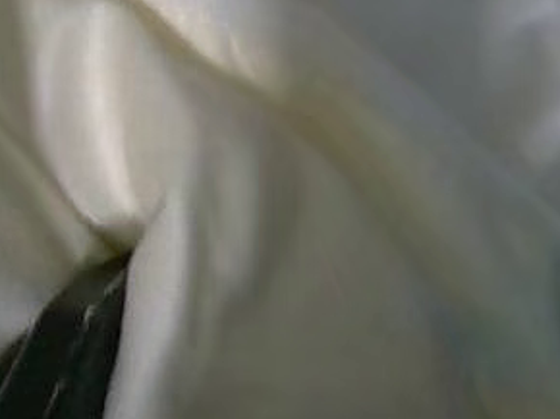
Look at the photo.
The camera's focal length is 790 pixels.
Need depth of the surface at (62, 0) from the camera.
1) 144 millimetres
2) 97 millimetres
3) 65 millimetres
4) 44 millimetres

2)

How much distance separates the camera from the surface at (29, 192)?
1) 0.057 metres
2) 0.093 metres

2)

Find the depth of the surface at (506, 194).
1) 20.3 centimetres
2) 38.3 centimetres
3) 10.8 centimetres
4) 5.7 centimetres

3)

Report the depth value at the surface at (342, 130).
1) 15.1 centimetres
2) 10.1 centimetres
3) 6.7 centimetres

2)

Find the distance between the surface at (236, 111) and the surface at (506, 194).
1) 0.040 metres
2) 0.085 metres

1)

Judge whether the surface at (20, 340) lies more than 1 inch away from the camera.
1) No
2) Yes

2)

